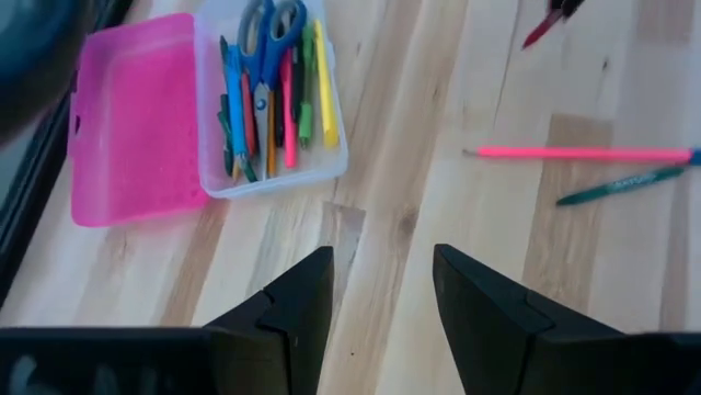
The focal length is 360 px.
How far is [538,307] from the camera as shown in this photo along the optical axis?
0.066 metres

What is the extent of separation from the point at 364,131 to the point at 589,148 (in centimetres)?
18.6

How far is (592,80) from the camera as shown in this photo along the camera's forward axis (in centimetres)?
29.2

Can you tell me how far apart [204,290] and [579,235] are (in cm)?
32.0

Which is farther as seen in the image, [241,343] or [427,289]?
[427,289]

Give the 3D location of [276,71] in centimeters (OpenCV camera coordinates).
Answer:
(-7.3, -12.4, 34.0)

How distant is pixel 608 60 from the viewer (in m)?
0.293

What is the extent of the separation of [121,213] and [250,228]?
14.4 cm

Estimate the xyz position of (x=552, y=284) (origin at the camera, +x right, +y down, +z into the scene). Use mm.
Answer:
(150, 63, 264)

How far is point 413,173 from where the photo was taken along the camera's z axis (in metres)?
0.308

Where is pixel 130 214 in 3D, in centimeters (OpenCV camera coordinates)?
(-22.4, 1.4, 35.5)

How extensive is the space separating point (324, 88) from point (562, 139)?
21.0cm

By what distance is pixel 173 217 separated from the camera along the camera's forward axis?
0.352 m

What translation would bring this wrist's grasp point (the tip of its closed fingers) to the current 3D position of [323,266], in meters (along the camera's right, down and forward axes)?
(-0.017, -0.003, -0.021)

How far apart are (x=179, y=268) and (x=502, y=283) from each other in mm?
330

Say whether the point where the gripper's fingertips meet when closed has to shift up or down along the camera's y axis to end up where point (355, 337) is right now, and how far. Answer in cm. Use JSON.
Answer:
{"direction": "down", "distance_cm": 9.1}

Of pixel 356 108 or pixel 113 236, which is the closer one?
pixel 356 108

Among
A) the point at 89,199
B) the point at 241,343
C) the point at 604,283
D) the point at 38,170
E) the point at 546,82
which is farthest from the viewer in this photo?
the point at 38,170

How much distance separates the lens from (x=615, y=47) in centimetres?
29.4

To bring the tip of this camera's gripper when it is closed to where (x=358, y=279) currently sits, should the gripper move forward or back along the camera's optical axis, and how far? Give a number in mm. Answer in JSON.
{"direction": "forward", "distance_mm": 188}

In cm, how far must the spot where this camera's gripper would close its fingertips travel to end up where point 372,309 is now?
19.2

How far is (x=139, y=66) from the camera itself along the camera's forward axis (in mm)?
403

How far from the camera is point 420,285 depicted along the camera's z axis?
0.285 metres

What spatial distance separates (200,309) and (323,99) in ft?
0.733

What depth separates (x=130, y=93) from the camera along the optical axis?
1.296ft

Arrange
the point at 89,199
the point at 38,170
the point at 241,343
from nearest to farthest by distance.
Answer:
the point at 241,343 → the point at 89,199 → the point at 38,170

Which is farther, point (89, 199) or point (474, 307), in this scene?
point (89, 199)
